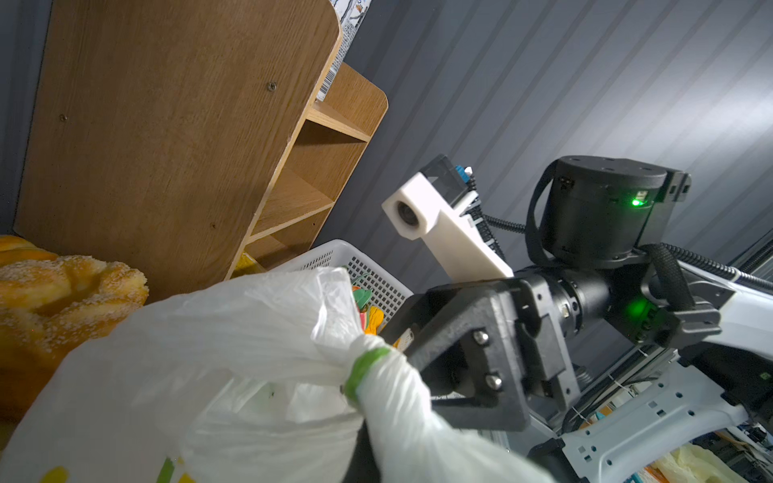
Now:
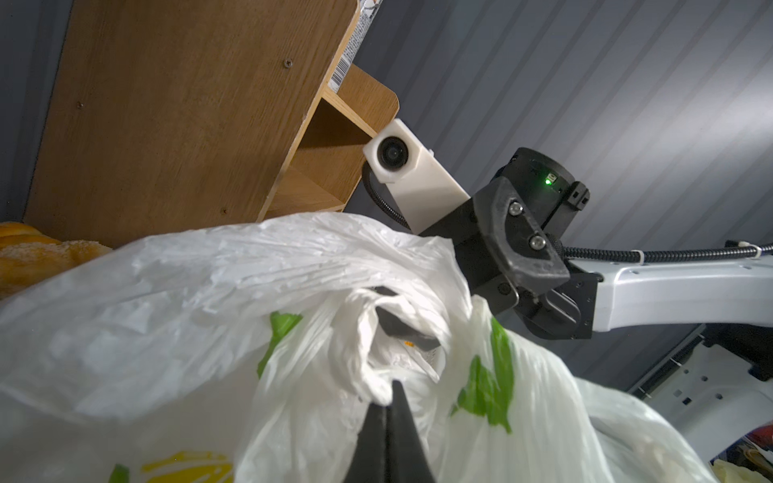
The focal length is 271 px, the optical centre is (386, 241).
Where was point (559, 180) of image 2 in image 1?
moved
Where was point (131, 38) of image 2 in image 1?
[113, 53]
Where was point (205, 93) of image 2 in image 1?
[190, 112]
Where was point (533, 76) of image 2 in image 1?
[522, 77]
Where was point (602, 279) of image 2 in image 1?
moved
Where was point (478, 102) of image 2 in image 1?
[467, 101]
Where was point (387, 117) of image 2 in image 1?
[376, 116]
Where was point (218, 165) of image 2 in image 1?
[205, 182]
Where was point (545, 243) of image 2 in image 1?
moved
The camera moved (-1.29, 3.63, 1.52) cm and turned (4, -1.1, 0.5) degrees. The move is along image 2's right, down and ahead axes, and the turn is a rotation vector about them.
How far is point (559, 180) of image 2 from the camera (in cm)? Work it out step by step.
In image 1: it moved, so can't triangulate
Estimated depth: about 22.2 cm
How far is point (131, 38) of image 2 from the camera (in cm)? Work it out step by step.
In image 1: (113, 53)
Lens distortion: small, but non-square pixels can throw off triangulation
Estimated depth: about 27.0 cm
